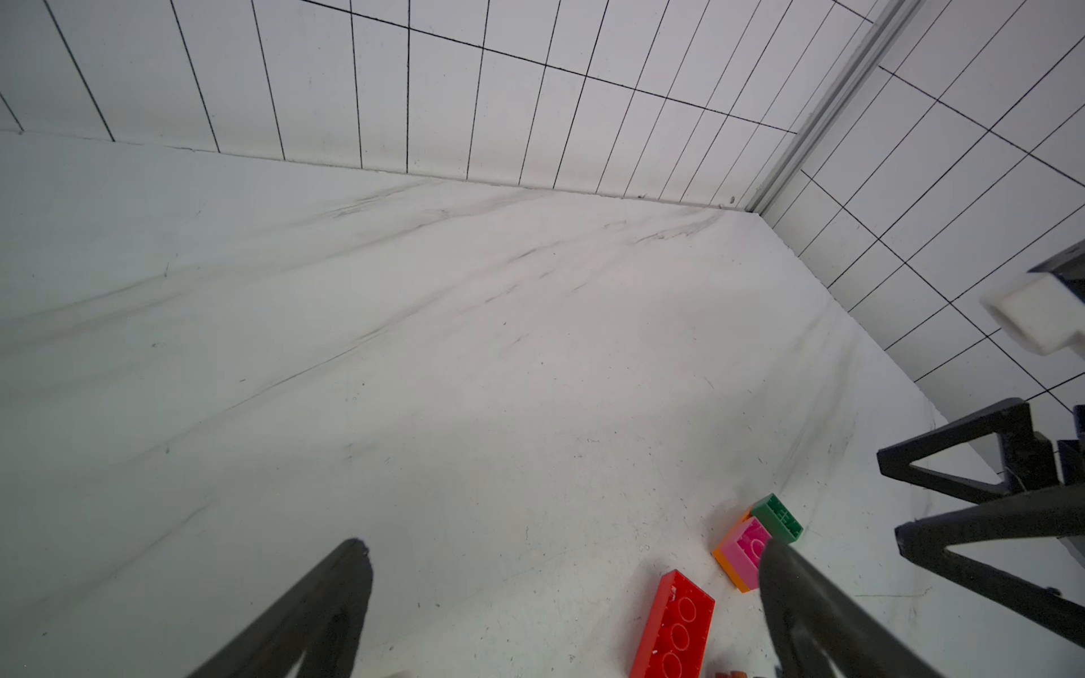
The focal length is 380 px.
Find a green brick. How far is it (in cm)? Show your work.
Position in the image: (770, 512)
Endpoints: (758, 500), (796, 538)
Size in pixels = sqrt((796 - 758)^2 + (538 - 500)^2) = 54 px
Physical size: about 3.9 cm
Distance from the camera = focal length * physical size / size in pixels = 380 * 3.9 / 54 = 27.4 cm
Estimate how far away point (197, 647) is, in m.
0.180
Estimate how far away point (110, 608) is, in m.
0.179
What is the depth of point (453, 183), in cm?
47.2
